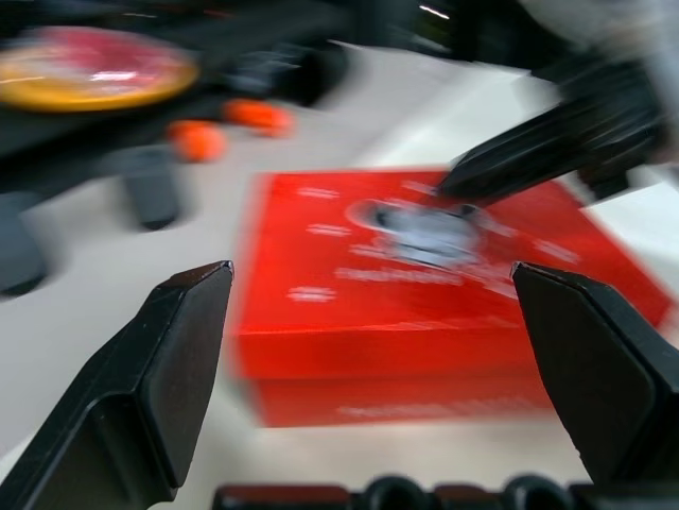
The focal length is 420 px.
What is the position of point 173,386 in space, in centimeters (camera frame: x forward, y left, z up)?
(6.7, 2.7, -2.1)

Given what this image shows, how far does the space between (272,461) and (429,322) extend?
0.112m

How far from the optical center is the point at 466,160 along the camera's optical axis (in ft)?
0.701

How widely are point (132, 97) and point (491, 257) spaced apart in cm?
37.2

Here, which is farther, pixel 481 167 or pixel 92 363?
pixel 481 167

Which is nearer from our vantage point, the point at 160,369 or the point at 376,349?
the point at 160,369

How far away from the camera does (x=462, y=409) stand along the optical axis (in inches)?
8.66

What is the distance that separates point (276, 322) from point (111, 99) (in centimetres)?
33.5

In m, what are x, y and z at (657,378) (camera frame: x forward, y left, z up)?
(0.060, -0.046, -0.018)

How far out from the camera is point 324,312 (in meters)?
0.182

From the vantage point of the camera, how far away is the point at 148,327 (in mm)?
68

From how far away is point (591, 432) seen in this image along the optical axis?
0.074 m

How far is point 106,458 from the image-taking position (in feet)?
0.192

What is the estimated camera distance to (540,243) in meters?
0.216

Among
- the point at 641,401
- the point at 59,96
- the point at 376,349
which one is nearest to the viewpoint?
the point at 641,401

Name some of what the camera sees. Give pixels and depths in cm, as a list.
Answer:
- shoebox [350, 318]: 17.9 cm

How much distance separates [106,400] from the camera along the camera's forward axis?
0.057 m

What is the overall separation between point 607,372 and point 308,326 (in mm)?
122
